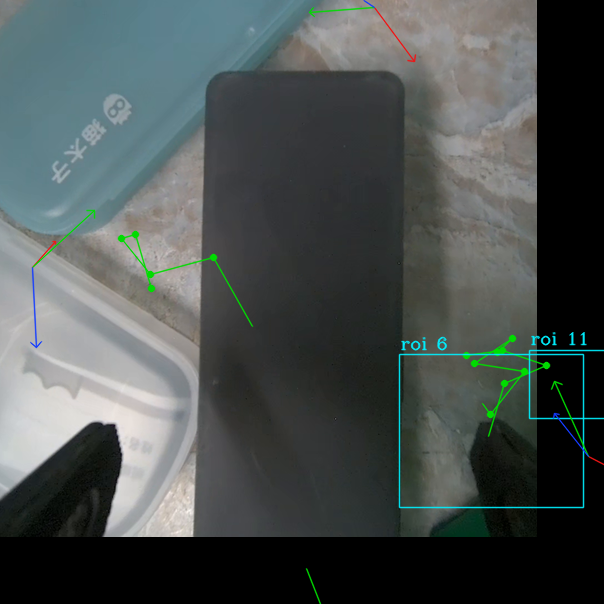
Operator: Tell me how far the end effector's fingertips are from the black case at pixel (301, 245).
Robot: 53 mm
